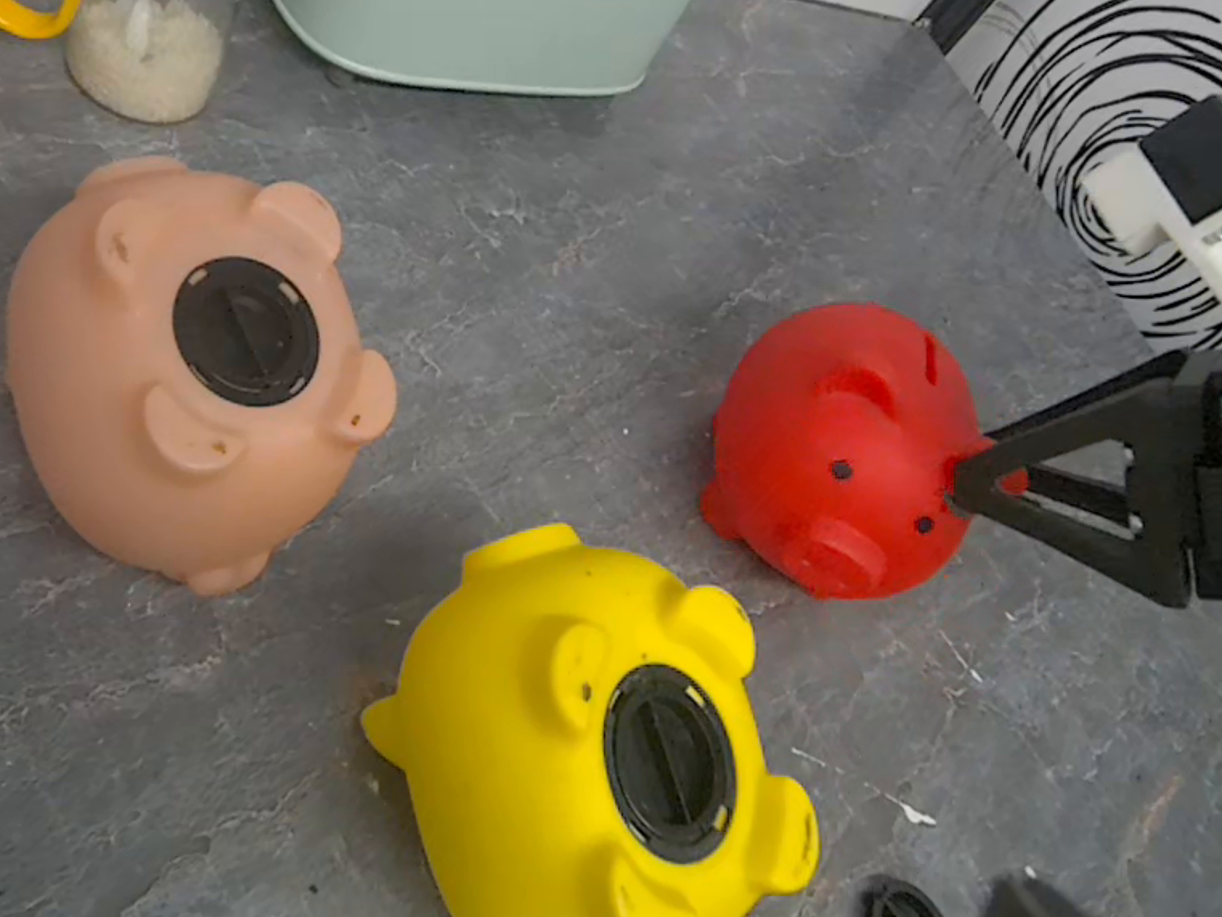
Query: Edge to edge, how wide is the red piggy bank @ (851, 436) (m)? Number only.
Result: 0.090
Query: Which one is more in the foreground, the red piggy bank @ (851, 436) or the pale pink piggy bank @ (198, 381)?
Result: pale pink piggy bank
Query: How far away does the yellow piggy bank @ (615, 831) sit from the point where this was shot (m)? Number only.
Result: 0.266
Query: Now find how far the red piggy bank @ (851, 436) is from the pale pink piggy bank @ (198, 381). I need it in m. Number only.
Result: 0.246
